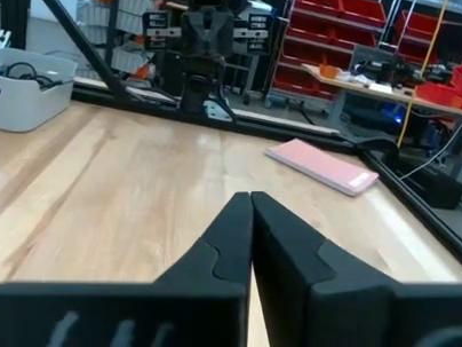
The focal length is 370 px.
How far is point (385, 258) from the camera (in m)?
0.436
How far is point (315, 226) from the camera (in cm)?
47.4
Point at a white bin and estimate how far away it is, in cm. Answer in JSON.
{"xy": [13, 111], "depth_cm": 52.2}
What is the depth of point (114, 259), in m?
0.337
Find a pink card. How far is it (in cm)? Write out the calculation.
Position in the image: (339, 174)
Edges: (275, 146), (368, 186)
Size in pixels = √((368 − 275)² + (186 − 146)²) = 101 px
Real size ≈ 17.3 cm
Distance from the camera = focal length × real size / size in pixels = 370 × 17.3 / 101 = 63.4 cm
